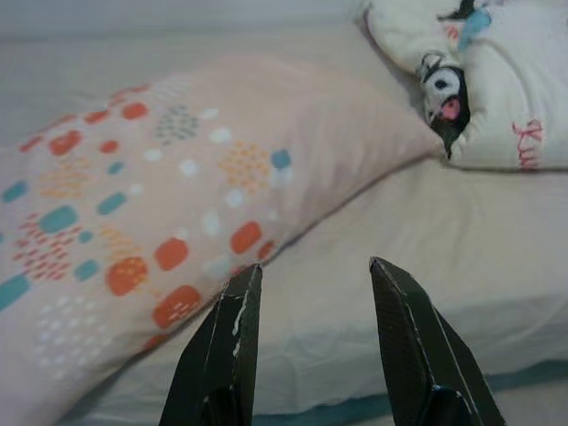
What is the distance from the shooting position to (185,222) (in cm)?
35.9

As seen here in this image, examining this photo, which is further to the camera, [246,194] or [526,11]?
[526,11]

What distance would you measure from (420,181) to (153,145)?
36.3 centimetres

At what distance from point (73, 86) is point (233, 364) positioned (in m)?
0.88

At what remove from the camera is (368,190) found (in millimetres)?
525

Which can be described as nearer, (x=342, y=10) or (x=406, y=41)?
(x=406, y=41)

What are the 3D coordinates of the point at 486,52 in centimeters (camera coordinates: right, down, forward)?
(31.5, -24.9, 58.0)

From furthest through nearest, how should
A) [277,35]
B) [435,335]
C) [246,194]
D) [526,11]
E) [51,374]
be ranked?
1. [277,35]
2. [526,11]
3. [246,194]
4. [51,374]
5. [435,335]

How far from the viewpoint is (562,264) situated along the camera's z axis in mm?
431

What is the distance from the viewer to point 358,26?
36.61 inches

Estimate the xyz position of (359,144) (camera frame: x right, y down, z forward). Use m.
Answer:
(0.093, -0.084, 0.463)

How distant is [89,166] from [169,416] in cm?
37.3

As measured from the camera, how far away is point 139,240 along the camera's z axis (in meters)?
0.34

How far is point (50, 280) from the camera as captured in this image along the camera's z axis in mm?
315

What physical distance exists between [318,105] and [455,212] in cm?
22.7

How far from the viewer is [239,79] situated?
0.47 meters

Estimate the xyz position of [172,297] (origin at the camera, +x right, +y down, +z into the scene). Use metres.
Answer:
(-0.103, 0.078, 0.344)

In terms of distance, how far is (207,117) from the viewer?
421 millimetres

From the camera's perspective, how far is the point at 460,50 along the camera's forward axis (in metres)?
0.64

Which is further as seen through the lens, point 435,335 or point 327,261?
point 327,261

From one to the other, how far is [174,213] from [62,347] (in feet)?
0.47

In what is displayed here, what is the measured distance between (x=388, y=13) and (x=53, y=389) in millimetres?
898

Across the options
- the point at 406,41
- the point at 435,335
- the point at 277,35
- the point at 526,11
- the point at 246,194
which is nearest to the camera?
the point at 435,335
